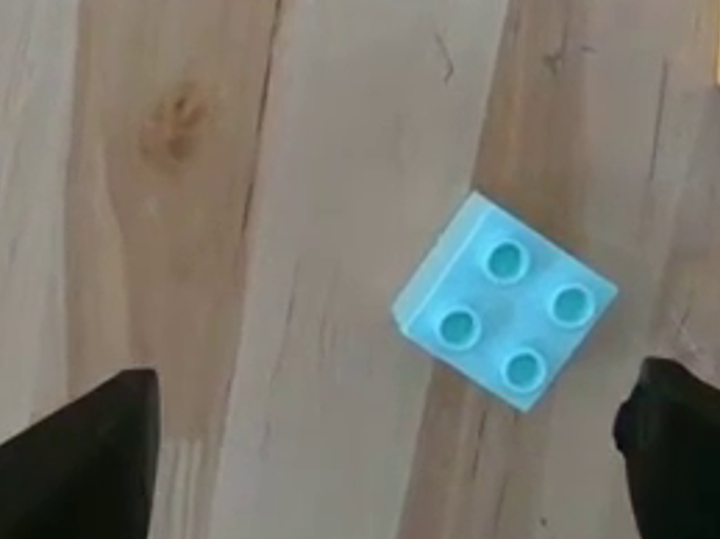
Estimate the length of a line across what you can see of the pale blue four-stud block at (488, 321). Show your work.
Actual size ≈ 3.1 cm
Opposite edges: (457, 367), (545, 239)
Size in pixels = √((545 − 457)² + (367 − 239)²) = 155 px
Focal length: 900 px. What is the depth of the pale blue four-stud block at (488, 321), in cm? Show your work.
Depth = focal length × actual size / size in pixels = 900 × 3.1 / 155 = 18.0 cm
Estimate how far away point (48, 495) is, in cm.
7.3
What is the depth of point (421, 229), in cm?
19.7
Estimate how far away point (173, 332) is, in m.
0.20
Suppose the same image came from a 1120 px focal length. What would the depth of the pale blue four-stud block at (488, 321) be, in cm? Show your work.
Depth = focal length × actual size / size in pixels = 1120 × 3.1 / 155 = 22.4 cm
